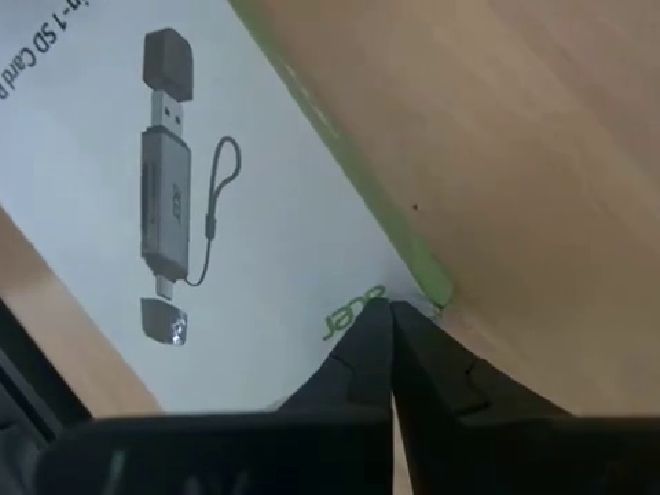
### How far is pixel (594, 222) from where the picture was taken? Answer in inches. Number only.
3.1

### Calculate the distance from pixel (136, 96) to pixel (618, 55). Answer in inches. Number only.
4.0

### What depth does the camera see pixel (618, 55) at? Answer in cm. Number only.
7.2

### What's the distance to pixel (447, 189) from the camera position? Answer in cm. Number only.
8.7

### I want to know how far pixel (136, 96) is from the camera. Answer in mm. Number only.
110

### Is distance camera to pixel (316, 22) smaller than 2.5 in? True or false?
false

